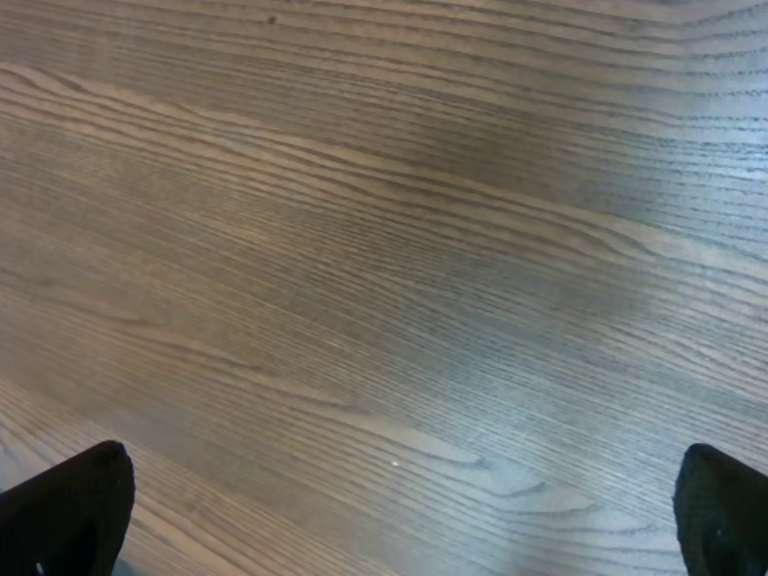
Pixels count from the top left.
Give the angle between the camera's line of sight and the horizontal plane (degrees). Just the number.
62
